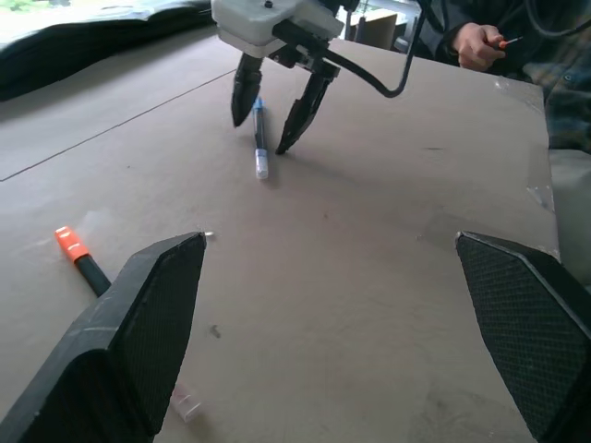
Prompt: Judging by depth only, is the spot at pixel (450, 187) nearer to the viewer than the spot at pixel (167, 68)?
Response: Yes

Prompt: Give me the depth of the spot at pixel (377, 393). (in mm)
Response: 161 millimeters

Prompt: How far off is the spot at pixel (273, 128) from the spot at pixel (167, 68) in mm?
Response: 182 millimeters

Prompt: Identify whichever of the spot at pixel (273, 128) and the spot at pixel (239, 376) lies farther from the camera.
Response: The spot at pixel (273, 128)

